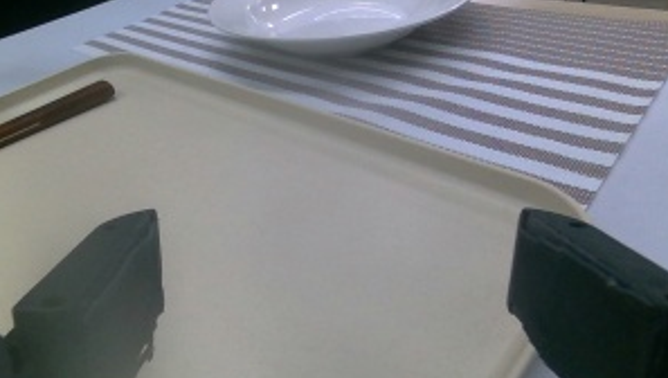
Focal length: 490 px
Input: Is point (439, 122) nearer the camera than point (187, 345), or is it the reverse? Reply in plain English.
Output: Should be point (187, 345).
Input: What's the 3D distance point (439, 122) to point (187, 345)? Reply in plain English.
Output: approx 18.5cm
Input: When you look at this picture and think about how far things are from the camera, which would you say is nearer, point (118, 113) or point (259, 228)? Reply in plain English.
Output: Point (259, 228) sits closer.
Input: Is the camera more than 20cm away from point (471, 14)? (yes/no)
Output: yes
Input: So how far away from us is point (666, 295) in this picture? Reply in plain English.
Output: Roughly 6.8cm.
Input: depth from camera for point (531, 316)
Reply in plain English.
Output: It's roughly 9.2cm from the lens.
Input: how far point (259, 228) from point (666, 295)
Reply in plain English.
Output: Best guess: 17.0cm.
